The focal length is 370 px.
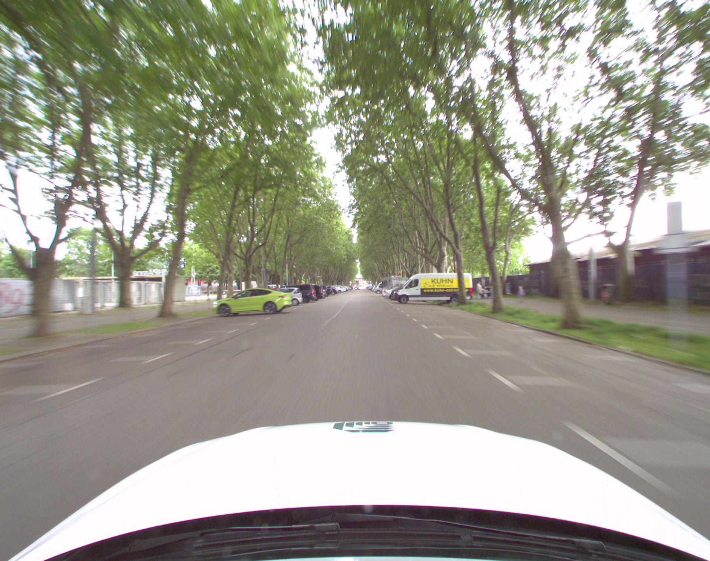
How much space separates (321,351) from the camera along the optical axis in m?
8.44

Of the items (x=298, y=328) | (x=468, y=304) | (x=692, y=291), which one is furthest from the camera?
(x=468, y=304)

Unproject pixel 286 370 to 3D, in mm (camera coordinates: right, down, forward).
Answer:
(-1271, 1642, 6793)

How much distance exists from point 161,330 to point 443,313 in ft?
45.6

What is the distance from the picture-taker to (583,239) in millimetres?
26893

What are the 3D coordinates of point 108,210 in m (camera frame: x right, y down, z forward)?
(-21.00, -5.91, 31.42)

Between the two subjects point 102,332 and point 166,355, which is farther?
point 102,332

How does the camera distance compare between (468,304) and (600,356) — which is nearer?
(600,356)

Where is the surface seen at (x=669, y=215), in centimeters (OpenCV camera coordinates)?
(760, -154, 879)

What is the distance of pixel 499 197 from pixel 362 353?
13702mm

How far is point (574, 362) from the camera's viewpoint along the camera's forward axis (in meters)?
7.39

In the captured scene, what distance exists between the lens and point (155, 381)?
628 centimetres

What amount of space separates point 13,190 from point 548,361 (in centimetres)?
2805

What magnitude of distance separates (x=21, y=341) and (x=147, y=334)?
355cm

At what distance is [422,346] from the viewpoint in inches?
347

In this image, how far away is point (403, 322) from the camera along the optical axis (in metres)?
14.3

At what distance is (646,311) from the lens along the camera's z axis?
603 inches

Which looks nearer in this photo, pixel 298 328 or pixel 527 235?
pixel 298 328

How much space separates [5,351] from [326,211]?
4535cm

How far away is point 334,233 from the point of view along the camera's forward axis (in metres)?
68.8

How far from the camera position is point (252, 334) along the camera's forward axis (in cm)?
1220

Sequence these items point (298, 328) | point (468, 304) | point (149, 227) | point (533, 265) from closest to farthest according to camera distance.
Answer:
point (298, 328) < point (468, 304) < point (149, 227) < point (533, 265)

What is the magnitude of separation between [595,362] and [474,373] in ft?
10.6
